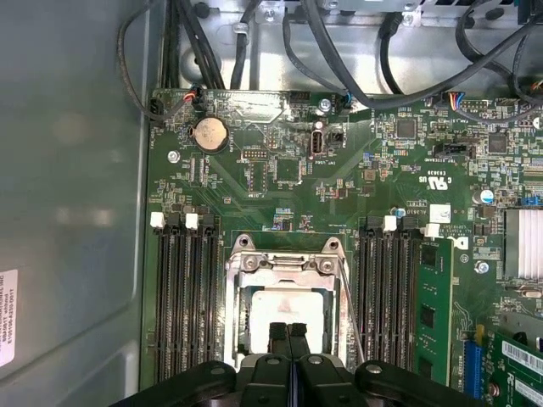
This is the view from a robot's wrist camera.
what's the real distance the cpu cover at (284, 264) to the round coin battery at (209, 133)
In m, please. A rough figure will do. 0.09 meters.
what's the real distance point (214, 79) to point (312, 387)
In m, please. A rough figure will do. 0.20 meters.
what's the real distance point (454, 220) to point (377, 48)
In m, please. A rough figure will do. 0.12 meters.
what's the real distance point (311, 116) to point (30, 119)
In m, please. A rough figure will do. 0.15 meters.
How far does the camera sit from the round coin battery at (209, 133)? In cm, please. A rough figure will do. 21 centimeters.
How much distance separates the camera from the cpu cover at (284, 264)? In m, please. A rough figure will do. 0.20 meters.
